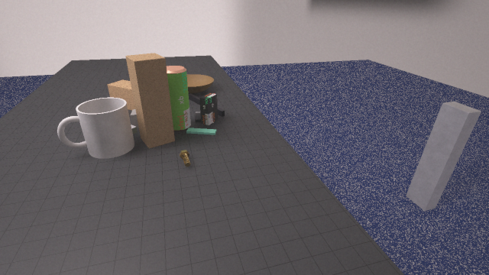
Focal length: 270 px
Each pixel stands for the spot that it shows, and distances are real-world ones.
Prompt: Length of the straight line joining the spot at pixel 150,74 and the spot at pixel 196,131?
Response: 16.2 cm

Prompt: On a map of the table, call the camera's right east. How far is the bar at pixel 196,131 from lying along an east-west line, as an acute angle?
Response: 5°

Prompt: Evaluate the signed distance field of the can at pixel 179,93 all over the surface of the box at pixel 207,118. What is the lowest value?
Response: 2.5 cm

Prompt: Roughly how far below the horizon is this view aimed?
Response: 28°

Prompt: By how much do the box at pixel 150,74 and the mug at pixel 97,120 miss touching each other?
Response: 1.6 cm

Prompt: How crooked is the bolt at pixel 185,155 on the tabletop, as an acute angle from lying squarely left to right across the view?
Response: 69°

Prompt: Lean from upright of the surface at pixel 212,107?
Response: 0°

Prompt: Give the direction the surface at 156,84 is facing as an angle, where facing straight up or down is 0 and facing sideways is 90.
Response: 90°

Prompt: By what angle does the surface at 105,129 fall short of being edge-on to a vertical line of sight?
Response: 0°

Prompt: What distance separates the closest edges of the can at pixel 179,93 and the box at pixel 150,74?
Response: 0.9 cm

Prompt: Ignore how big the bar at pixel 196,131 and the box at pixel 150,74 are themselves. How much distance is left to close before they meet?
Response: 3.5 cm

